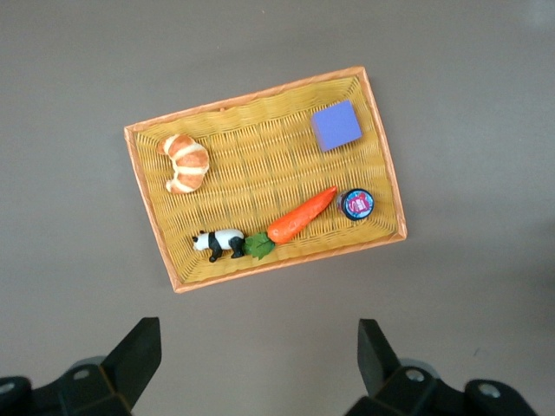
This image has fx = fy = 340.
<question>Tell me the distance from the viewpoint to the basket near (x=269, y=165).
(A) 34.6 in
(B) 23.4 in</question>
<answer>B</answer>
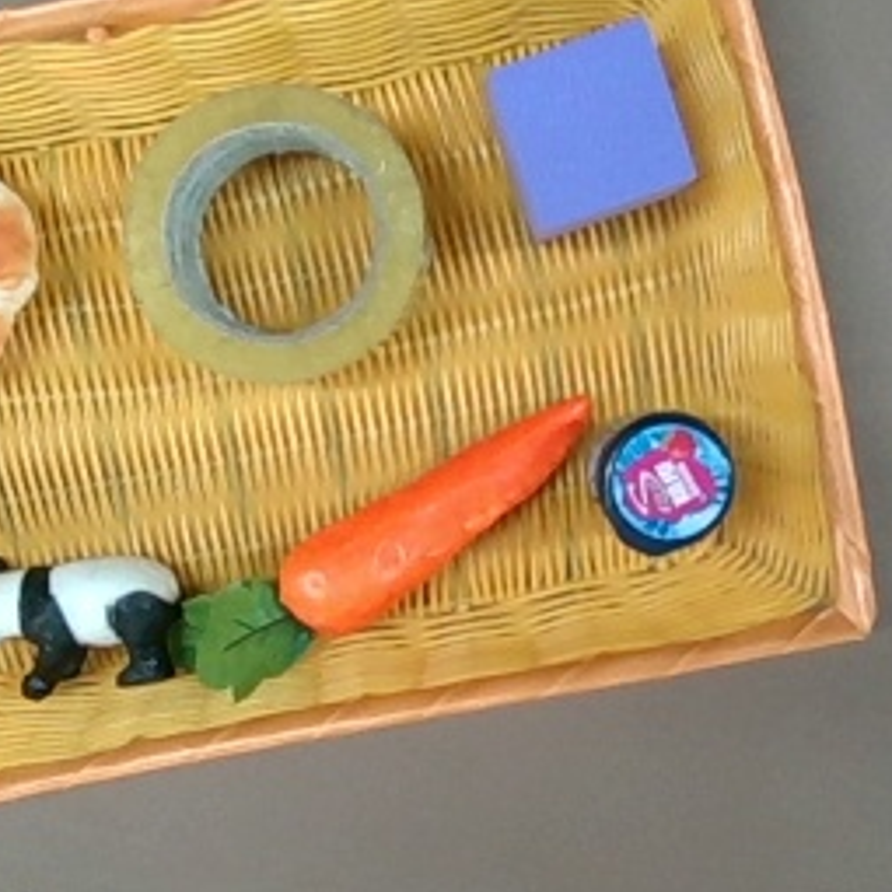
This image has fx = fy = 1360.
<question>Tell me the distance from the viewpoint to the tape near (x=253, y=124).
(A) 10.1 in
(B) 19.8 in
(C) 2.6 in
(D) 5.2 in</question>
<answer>B</answer>
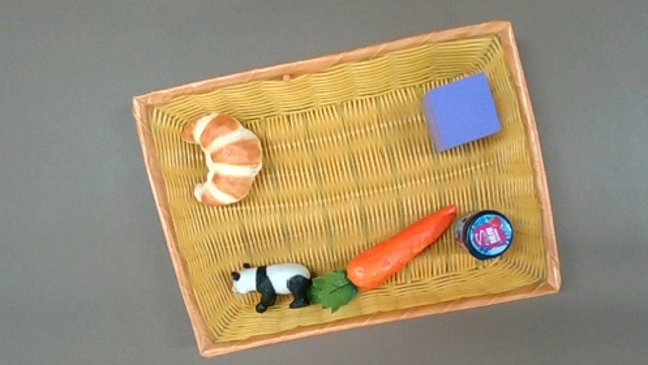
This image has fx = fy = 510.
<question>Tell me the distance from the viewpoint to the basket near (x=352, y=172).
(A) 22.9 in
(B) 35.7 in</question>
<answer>A</answer>
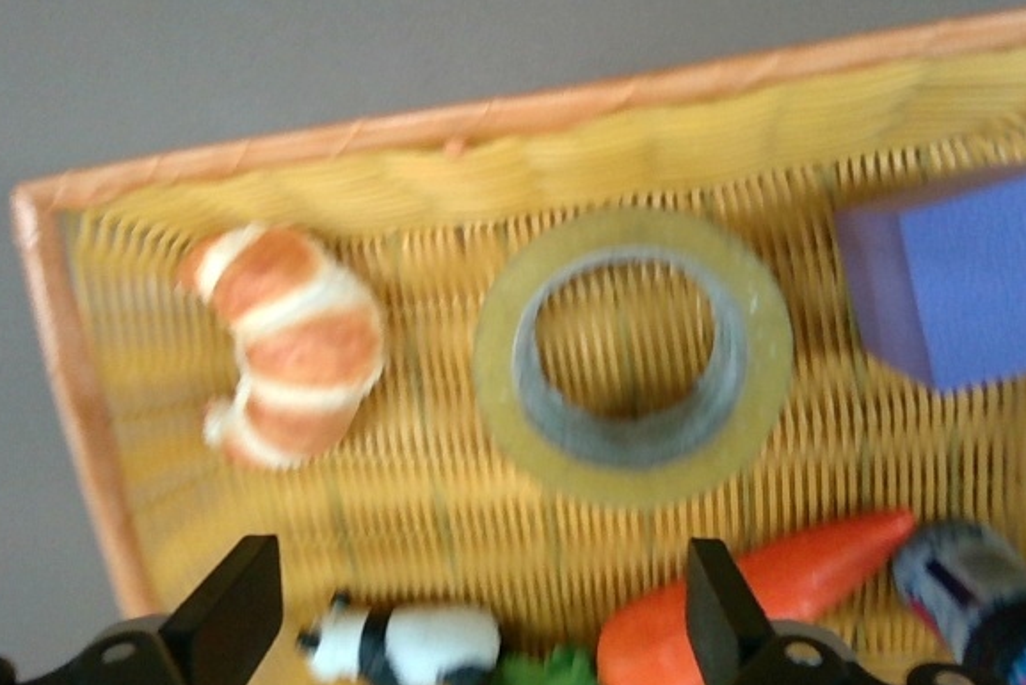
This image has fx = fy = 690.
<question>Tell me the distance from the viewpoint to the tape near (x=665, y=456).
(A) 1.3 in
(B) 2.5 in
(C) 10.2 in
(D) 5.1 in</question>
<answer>C</answer>
